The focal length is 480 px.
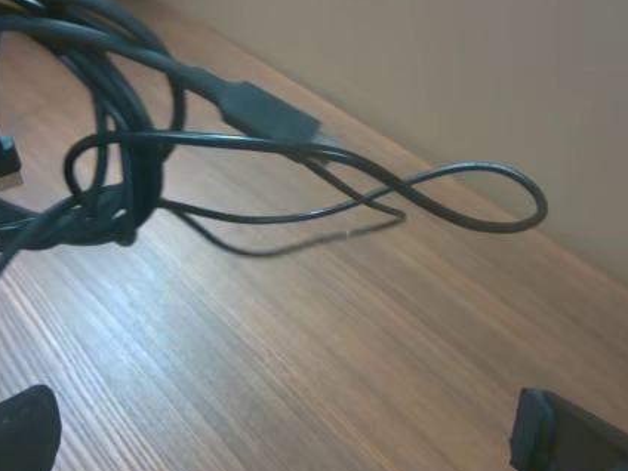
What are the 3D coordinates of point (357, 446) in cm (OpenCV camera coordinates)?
(3.8, 18.7, 42.5)

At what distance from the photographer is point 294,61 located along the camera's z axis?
800 mm

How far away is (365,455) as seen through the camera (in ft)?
1.382

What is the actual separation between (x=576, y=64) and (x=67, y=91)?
69.1 cm

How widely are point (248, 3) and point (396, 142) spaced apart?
0.350 meters

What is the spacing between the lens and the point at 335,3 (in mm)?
686

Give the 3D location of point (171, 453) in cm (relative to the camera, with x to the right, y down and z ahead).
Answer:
(-12.1, 18.5, 40.1)

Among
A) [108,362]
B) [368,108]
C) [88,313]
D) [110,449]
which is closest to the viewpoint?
[110,449]

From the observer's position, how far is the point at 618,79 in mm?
502

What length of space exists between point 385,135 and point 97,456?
566mm

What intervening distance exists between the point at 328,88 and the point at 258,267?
1.222 ft

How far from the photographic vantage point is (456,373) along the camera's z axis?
486mm

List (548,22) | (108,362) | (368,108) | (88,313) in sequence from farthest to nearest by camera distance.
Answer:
(368,108)
(548,22)
(88,313)
(108,362)

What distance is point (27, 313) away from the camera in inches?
18.44

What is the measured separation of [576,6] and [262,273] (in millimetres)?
426

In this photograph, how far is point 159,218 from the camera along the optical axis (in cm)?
57.4

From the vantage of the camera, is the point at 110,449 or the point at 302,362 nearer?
the point at 110,449

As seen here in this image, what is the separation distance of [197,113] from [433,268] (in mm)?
415

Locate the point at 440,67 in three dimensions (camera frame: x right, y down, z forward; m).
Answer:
(0.164, -0.218, 0.629)

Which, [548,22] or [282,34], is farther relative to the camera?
[282,34]

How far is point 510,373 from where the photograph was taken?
1.619 ft

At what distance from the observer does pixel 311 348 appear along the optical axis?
484 millimetres
